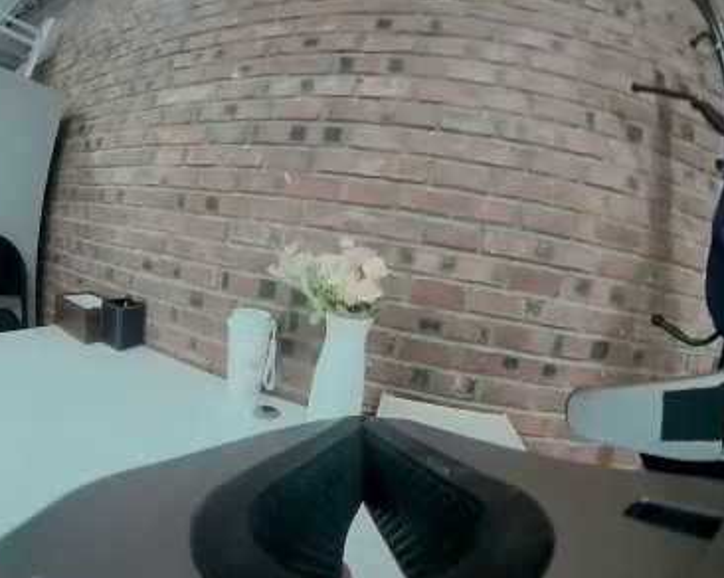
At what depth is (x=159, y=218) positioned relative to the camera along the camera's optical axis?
0.67 metres

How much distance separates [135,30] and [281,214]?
944mm

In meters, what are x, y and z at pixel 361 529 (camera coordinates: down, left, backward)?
(0.302, -0.001, -0.319)

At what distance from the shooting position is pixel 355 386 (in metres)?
0.48

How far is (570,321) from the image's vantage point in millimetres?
519

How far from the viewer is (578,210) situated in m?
0.50

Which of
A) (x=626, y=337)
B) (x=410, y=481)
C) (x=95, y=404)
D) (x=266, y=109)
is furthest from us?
(x=266, y=109)

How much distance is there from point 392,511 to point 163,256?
79.8 cm

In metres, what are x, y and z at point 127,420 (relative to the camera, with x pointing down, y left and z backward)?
(0.231, 0.399, -0.410)

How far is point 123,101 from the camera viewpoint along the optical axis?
67.7 cm

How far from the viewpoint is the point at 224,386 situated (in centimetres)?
60.9

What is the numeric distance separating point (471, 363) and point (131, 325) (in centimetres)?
81.5

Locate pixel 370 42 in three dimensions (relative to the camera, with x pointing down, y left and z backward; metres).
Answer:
(-0.544, -0.023, -0.543)

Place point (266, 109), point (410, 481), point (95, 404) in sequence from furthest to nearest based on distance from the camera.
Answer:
1. point (266, 109)
2. point (95, 404)
3. point (410, 481)

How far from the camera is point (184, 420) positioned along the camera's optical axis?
461mm

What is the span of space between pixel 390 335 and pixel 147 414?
1.572 ft

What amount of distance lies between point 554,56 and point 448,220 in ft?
1.48

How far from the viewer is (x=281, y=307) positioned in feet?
2.04

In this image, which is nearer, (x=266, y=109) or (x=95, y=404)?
(x=95, y=404)

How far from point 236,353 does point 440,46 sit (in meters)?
0.76

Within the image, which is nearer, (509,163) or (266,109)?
(509,163)

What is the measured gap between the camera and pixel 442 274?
558 mm
